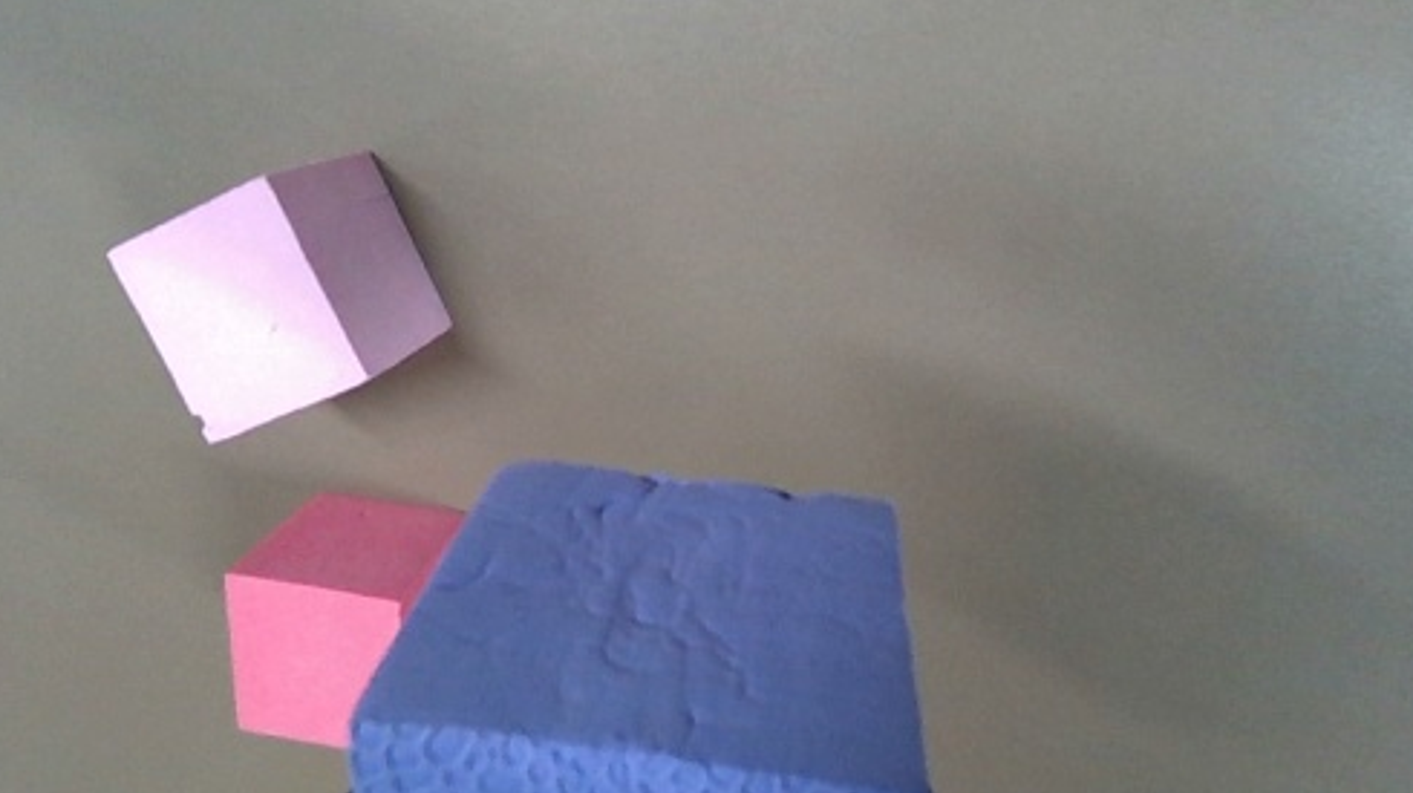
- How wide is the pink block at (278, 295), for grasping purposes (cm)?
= 8
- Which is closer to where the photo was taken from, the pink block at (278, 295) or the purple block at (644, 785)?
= purple block
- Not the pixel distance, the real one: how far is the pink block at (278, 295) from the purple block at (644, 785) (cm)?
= 24
